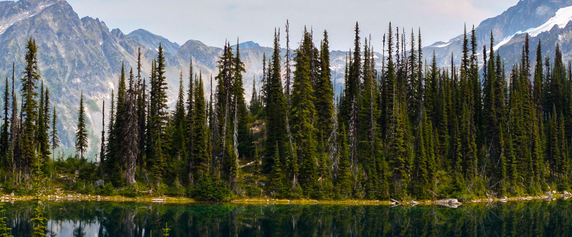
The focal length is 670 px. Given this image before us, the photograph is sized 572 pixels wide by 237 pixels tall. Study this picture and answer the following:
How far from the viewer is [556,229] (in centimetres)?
7186

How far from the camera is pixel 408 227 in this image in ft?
243

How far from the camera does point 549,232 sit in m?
70.2

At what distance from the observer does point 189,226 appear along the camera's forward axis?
70191 mm

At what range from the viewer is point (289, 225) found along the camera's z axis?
7389 centimetres

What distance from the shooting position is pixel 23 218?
246 ft

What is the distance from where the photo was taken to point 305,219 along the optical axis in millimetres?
79564

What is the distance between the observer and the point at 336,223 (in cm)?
7610

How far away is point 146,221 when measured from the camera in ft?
246

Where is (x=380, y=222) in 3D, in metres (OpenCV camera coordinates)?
(10.70, 12.10, 78.40)

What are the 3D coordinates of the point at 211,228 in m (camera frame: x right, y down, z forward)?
(-8.00, 11.70, 69.56)
